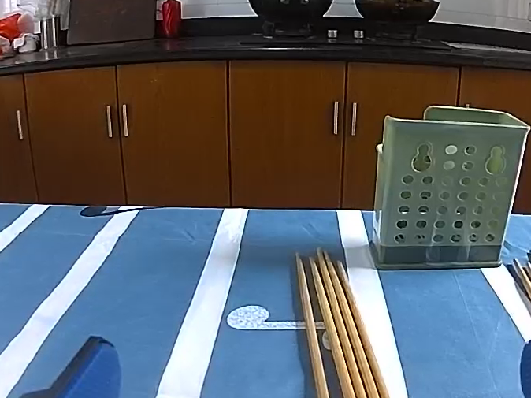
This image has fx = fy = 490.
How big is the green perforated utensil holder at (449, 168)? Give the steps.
Real size ≈ 15.5 cm
Edges: (446, 266), (455, 107)
Size in pixels = √((455 − 446)² + (266 − 107)²) = 159 px
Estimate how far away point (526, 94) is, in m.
1.548
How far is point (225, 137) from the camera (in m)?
1.559
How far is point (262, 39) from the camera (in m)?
1.650
